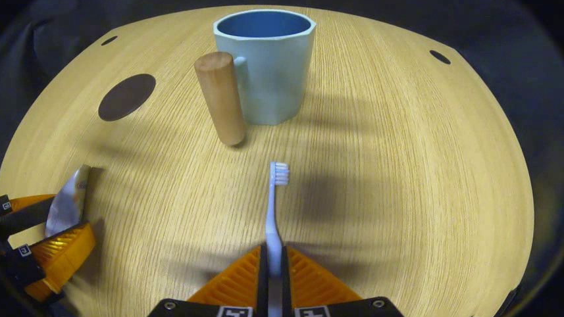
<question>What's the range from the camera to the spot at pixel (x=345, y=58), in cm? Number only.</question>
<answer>25.3</answer>
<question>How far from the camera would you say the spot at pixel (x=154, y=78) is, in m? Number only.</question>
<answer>0.228</answer>
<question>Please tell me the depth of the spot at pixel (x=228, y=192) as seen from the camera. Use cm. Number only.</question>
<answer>15.9</answer>
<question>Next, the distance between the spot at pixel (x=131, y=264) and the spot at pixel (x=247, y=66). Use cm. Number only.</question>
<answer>20.2</answer>
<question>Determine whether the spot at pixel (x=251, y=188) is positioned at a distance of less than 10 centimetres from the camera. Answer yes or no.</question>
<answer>No</answer>
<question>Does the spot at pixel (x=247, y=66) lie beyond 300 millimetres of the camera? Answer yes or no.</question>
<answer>No</answer>
